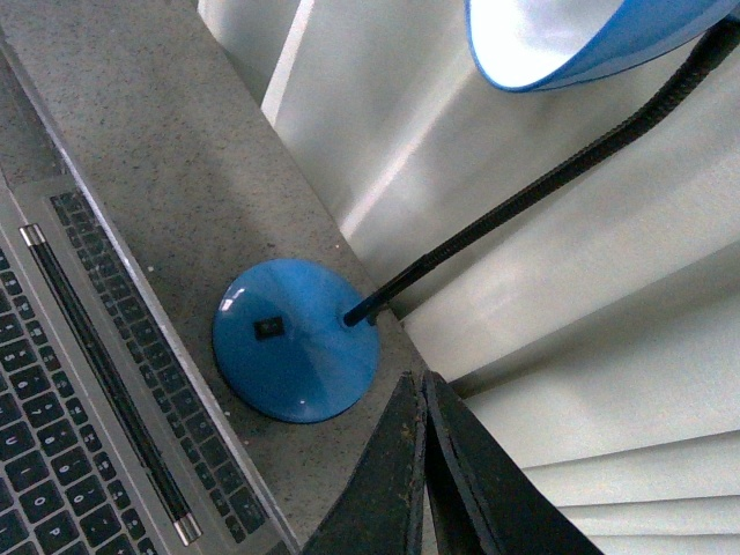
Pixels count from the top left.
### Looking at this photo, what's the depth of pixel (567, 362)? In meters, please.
It's 0.352 m away.

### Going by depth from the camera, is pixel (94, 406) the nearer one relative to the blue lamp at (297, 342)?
Yes.

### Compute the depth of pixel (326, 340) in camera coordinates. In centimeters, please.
Roughly 36.7 cm.

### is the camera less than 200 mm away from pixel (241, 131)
No.

